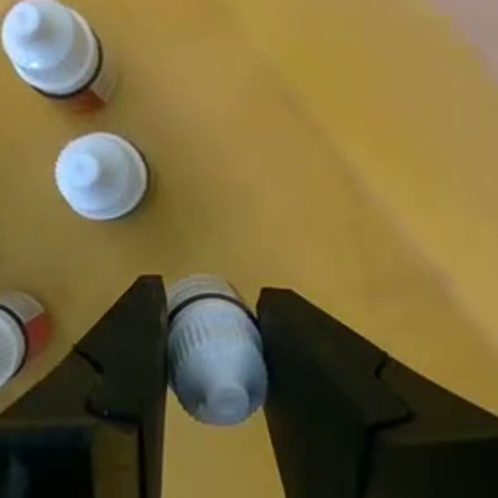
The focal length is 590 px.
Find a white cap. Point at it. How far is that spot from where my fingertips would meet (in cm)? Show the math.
Where the fingertips would meet: pixel (219, 307), depth ~ 11.0 cm
White cap: pixel (100, 169), depth ~ 10.6 cm
Forward = object depth - fingertip depth = 10.6 - 11.0 = -0.4 cm
Right of the fingertips ~ -2.2 cm
Down from the fingertips ~ -2.5 cm
Total distance = sqrt(forward**2 + right**2 + down**2) = sqrt((-0.4)**2 + (-2.2)**2 + (-2.5)**2) = 3.4 cm
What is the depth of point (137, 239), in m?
0.152
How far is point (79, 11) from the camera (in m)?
0.153
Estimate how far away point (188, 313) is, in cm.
9.7
